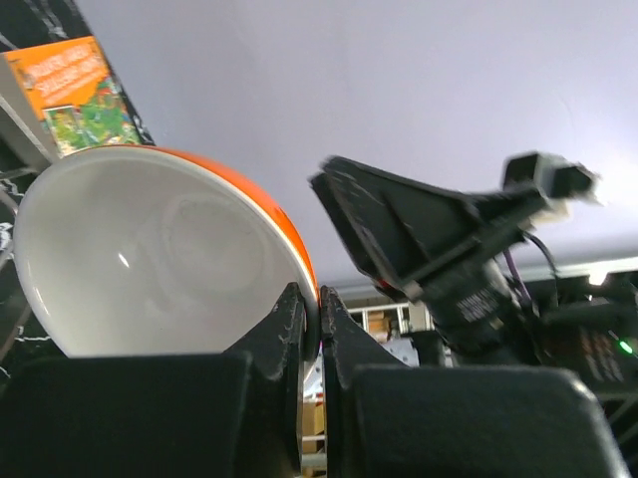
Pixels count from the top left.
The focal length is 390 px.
### The spot at pixel x=530, y=360 and the spot at pixel x=339, y=60: which of them is farther from the lens?
The spot at pixel x=339, y=60.

### depth of the spot at pixel x=421, y=148
In centimetres, please.
60.3 cm.

### Could you figure out which of the spot at pixel x=508, y=408 and the spot at pixel x=397, y=153 is farther away?
The spot at pixel x=397, y=153.

### Please compare the spot at pixel x=176, y=208 and the spot at pixel x=72, y=114 and say which is nearer to the camera.
The spot at pixel x=176, y=208.

